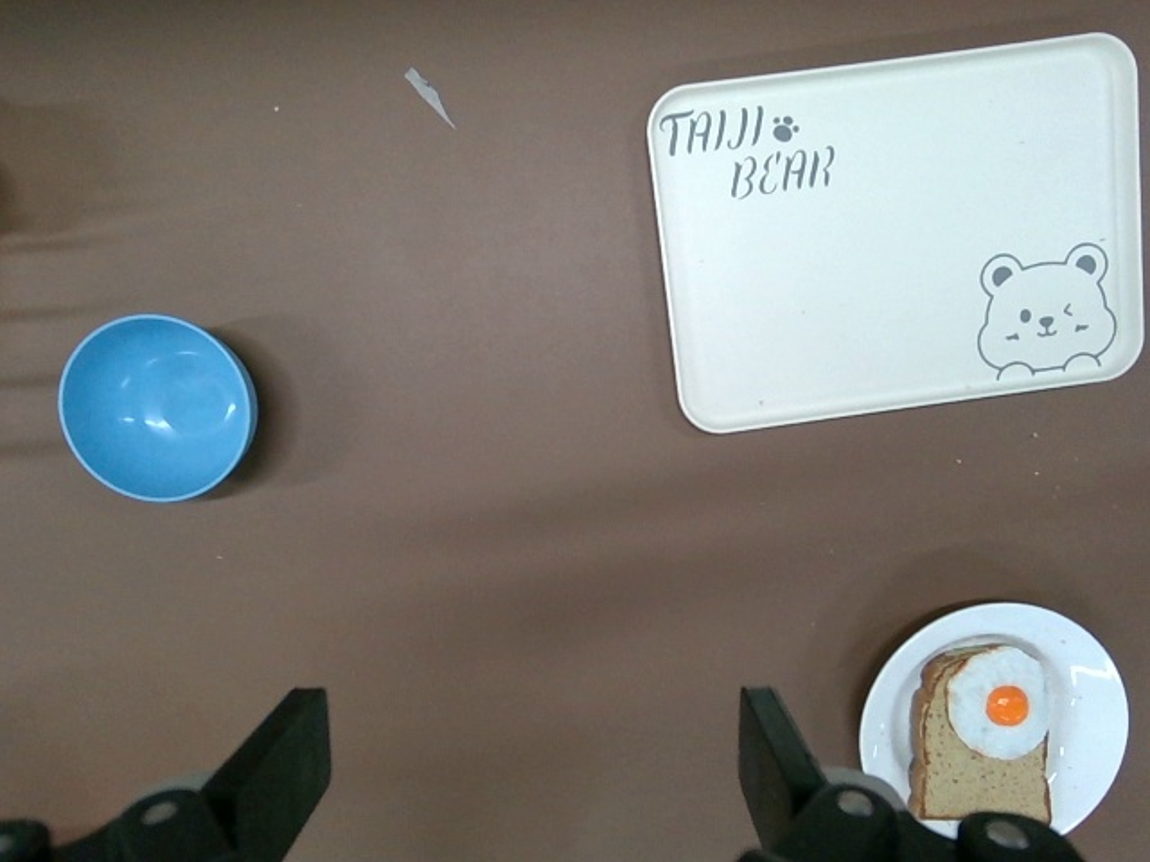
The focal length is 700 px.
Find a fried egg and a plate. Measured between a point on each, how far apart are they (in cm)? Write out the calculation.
Fried egg: at (996, 699), depth ≈ 56.1 cm
Plate: at (892, 234), depth ≈ 54.8 cm
Offset in the image plane ≈ 38.5 cm
Depth offset = 56.1 − 54.8 = 1.3 cm
Straight-line distance = √(offset in the image plane² + depth offset²) = √(38.5² + 1.3²) = 38.5 cm
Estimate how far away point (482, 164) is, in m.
0.534
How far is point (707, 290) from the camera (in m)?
0.549
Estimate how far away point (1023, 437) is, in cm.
57.2
